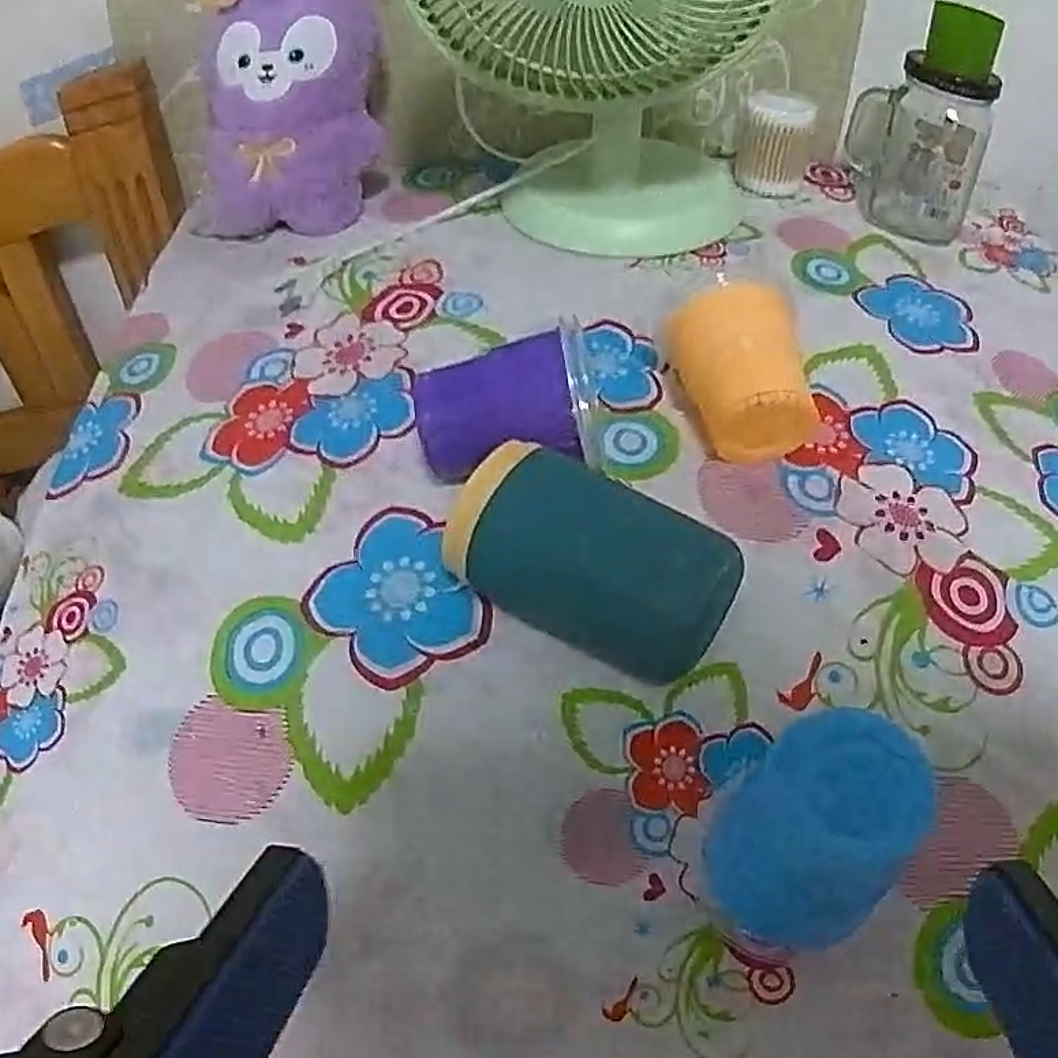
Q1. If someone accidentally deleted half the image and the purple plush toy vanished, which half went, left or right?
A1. Left

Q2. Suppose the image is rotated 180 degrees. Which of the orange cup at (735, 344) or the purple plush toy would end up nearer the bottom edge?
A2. The purple plush toy

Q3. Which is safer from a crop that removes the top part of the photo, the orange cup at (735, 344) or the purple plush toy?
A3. The orange cup

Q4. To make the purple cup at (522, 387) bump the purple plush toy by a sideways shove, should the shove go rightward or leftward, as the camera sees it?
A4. Leftward

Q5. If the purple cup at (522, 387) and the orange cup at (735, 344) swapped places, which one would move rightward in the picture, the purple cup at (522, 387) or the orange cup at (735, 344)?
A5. The purple cup

